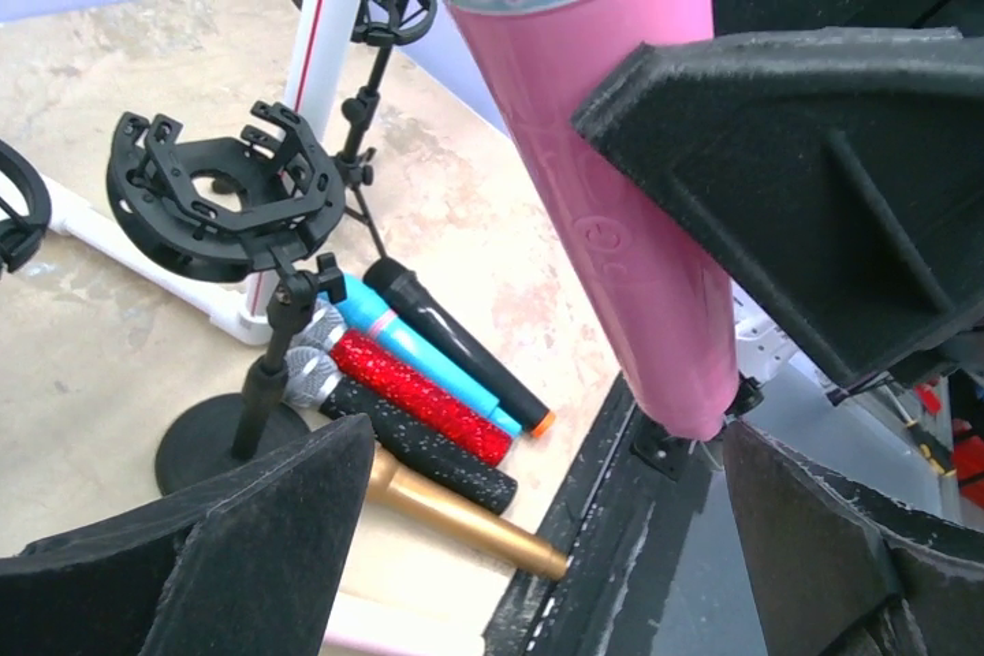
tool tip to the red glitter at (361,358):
42.0 cm
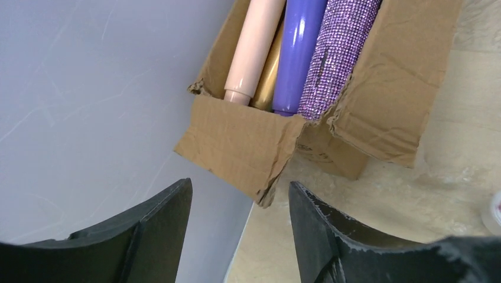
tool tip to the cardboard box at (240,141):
4.7 cm
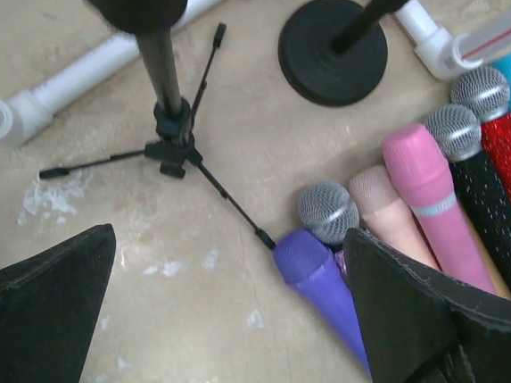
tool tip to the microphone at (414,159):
20.6 cm
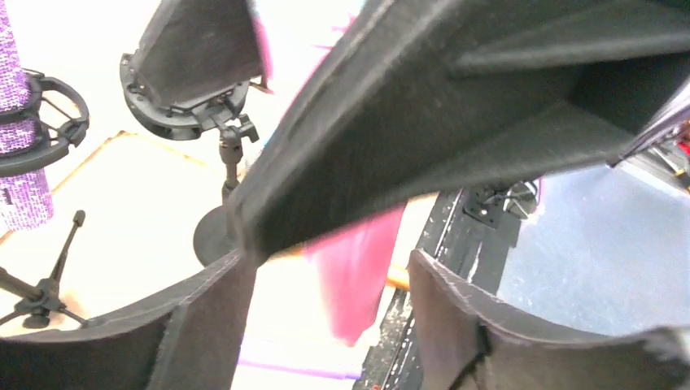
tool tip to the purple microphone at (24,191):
24.8 cm
